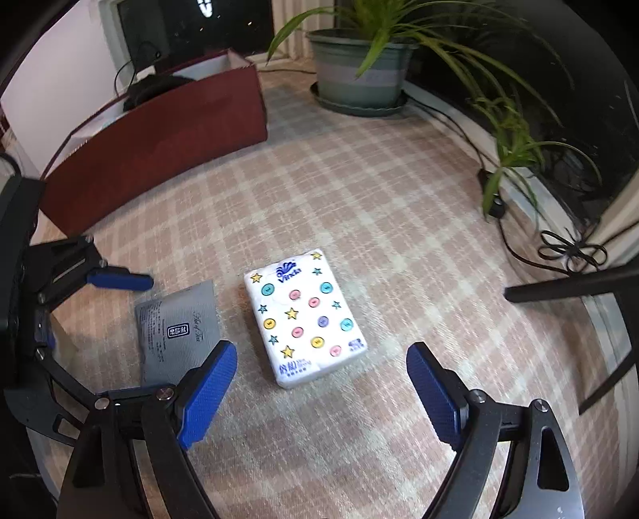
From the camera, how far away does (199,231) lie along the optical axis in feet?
0.654

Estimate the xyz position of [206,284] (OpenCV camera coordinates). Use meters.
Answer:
(-0.087, 0.008, 0.175)

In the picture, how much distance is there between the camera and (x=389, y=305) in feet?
0.555

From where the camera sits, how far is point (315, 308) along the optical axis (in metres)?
0.138

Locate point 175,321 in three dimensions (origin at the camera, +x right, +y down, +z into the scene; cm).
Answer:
(-10.8, 3.5, 15.9)

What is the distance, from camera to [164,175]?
8.98 inches

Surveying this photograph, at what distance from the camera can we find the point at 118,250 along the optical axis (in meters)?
0.193

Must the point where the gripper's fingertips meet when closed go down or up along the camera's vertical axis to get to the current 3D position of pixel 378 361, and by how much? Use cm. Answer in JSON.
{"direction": "down", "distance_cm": 2.1}

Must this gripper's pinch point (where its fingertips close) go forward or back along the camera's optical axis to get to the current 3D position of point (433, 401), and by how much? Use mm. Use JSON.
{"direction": "back", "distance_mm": 50}

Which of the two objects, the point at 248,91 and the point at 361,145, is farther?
the point at 361,145

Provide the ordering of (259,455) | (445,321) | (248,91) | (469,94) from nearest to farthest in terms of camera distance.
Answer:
(259,455) < (445,321) < (248,91) < (469,94)

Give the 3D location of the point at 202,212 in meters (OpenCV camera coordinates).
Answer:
(-0.111, -0.059, 0.210)

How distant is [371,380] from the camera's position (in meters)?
0.147

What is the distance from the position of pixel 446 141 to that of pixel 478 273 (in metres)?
0.203

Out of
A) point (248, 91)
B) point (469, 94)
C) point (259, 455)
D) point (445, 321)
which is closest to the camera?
point (259, 455)

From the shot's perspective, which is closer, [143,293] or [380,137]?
[143,293]

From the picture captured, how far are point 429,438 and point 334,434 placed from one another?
2.56 inches

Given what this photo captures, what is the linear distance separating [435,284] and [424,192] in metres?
0.101

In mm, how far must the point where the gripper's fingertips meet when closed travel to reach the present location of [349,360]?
19

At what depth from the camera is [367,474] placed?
118 mm

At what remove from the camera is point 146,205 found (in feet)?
0.717

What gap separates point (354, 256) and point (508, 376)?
6.35 inches

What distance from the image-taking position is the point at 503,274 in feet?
0.588

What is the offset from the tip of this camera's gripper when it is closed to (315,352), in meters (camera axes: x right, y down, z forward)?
(-0.004, 0.005, -0.002)

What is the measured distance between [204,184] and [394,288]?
0.693ft

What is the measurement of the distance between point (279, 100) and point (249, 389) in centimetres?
38.9
